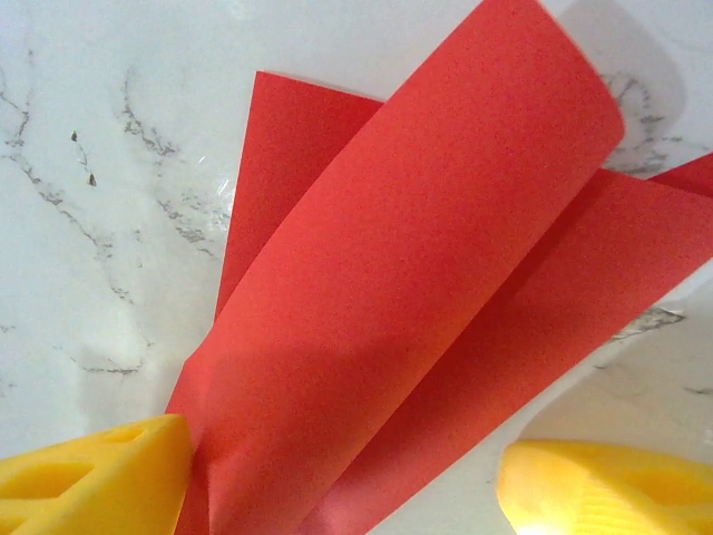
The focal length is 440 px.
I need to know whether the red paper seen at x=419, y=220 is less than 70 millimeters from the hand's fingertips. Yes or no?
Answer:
yes
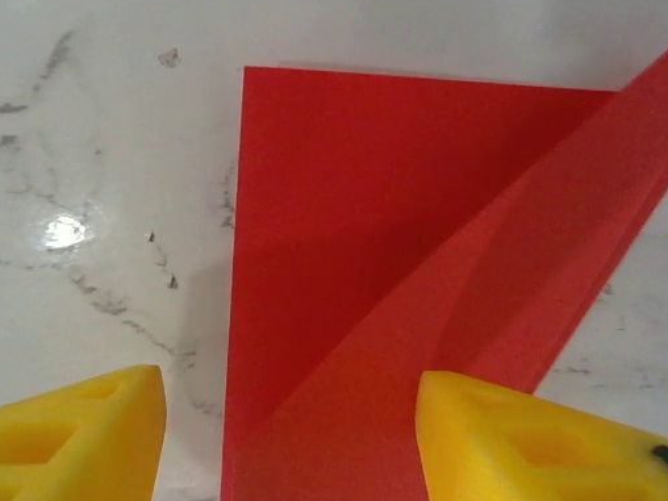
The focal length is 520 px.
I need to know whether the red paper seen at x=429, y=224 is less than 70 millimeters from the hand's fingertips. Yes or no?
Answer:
yes
